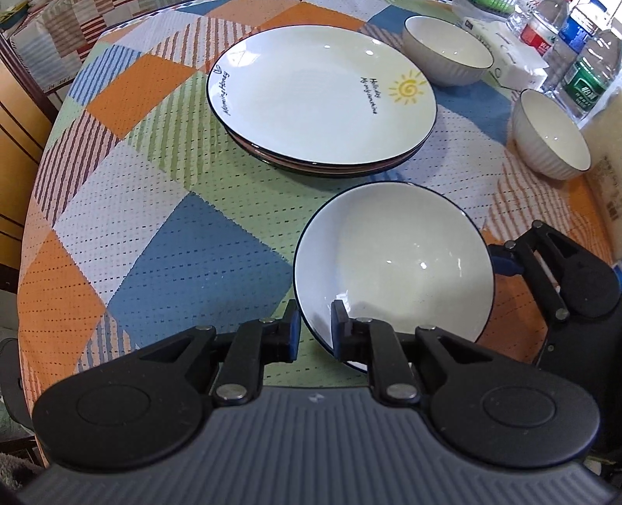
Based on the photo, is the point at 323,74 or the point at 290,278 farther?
the point at 323,74

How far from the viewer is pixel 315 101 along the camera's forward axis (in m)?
0.248

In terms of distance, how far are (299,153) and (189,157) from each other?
107 mm

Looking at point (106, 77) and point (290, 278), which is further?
point (106, 77)

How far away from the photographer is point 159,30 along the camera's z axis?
0.334 m

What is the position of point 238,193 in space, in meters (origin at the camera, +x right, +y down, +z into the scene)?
(-0.063, -0.038, 0.234)

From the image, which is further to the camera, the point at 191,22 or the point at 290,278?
the point at 191,22

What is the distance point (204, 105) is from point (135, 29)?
32.3 cm

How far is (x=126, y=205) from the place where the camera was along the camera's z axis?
0.733 feet

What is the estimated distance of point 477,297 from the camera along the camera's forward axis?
0.154 meters

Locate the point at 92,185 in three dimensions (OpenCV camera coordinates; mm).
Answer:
(-227, -55, 229)

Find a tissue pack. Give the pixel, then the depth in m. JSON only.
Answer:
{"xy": [509, 54], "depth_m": 0.285}

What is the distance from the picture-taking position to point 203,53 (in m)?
0.304

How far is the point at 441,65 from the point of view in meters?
0.252

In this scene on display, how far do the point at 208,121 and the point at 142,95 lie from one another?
0.117 metres

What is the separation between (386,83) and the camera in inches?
10.18

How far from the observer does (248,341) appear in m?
0.085

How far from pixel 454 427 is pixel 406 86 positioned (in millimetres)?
286
